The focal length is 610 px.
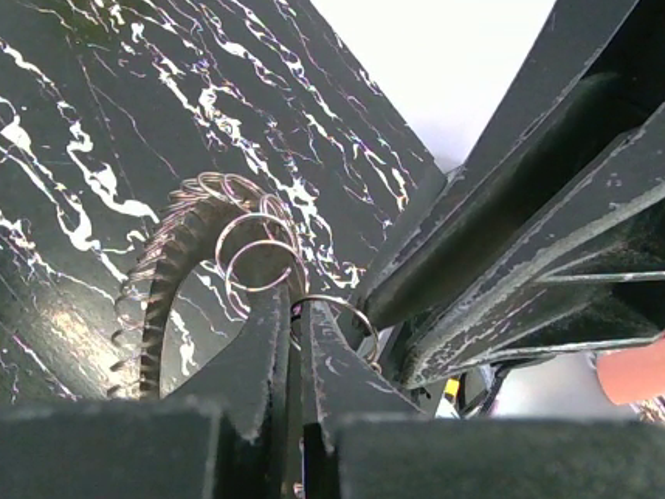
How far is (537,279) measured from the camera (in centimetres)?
13.6

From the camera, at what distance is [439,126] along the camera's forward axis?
77.1 centimetres

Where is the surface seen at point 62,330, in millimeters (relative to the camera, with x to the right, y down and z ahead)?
(-156, 47, 344)

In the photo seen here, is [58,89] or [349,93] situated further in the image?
[349,93]

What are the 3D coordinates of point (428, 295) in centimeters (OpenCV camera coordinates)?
(2.2, 1.1, 14.3)

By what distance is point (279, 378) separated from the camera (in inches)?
3.79

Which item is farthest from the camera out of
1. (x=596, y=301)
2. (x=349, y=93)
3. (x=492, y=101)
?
(x=492, y=101)

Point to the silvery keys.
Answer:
(154, 296)

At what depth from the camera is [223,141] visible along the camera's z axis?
0.498 meters

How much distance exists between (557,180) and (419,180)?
1.817 feet

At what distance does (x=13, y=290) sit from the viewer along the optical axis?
1.093ft

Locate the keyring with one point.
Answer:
(337, 309)

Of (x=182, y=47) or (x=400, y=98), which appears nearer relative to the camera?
(x=182, y=47)

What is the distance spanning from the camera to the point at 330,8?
712 mm

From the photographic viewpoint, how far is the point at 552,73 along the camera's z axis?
0.468 feet

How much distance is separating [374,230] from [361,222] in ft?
0.052

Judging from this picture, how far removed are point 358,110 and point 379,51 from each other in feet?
0.390

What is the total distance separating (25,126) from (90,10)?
0.132m

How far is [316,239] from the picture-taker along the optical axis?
0.532 meters
